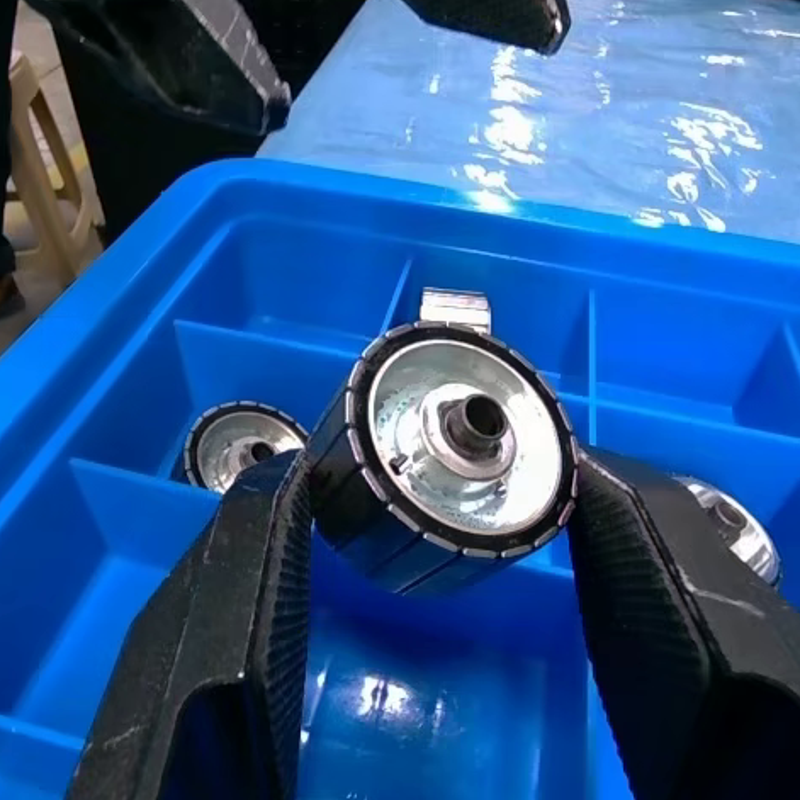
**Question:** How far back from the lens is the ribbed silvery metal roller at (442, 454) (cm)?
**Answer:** roughly 8.6 centimeters

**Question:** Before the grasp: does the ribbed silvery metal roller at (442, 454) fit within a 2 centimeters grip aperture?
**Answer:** no

